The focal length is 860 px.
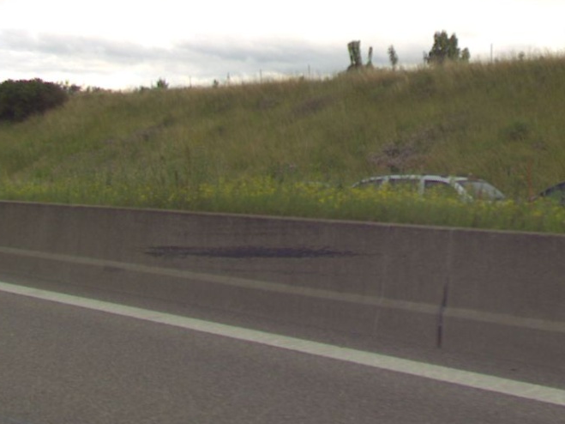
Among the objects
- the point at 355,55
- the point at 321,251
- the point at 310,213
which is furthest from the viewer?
the point at 355,55

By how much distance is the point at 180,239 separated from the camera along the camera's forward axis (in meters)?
9.09

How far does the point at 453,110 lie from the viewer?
48.6 meters

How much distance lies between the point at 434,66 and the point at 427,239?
58.5 meters

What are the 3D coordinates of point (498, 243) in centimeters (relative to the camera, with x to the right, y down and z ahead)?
(163, 23, 636)

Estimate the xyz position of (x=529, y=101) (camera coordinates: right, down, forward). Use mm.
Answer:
(13481, -5845, 45470)

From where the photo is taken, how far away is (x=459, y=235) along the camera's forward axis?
21.7 feet

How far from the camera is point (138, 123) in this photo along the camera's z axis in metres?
73.3

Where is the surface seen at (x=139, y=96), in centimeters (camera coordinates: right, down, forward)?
(-1277, -1020, 7795)

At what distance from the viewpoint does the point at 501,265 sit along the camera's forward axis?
6328 mm

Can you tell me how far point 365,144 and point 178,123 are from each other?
22.7 metres

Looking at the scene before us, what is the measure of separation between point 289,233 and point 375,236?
106 cm

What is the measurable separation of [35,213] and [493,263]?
676 cm

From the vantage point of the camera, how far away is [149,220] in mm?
9493

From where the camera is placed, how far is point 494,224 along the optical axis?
6883mm

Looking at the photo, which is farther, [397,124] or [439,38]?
[439,38]

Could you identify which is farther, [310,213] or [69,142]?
[69,142]

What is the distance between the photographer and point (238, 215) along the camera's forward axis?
8814 mm

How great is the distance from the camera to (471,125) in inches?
1815

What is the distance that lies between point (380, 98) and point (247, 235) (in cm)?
4741

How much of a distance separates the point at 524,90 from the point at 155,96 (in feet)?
129

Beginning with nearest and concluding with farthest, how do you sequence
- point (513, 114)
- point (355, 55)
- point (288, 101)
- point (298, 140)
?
point (513, 114), point (298, 140), point (288, 101), point (355, 55)
